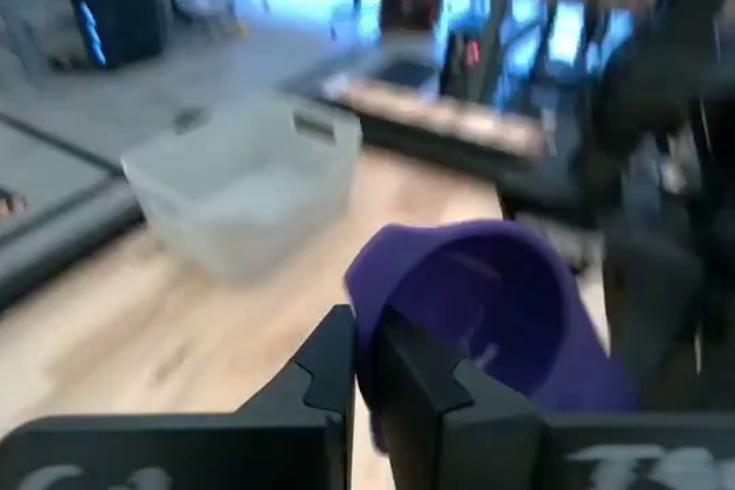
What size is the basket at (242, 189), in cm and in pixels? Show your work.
Actual size ≈ 21.7 cm
Opposite edges: (156, 233), (361, 128)
Apparent size = sqrt((361 - 156)^2 + (233 - 128)^2) = 230 px
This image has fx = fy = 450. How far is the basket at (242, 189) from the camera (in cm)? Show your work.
Distance = focal length * actual size / apparent size = 450 * 21.7 / 230 = 42.5 cm
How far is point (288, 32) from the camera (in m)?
3.665
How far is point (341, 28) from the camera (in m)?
3.172
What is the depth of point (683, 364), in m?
0.133
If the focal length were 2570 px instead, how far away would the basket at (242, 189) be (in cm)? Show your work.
Distance = focal length * actual size / apparent size = 2570 * 21.7 / 230 = 242.5 cm
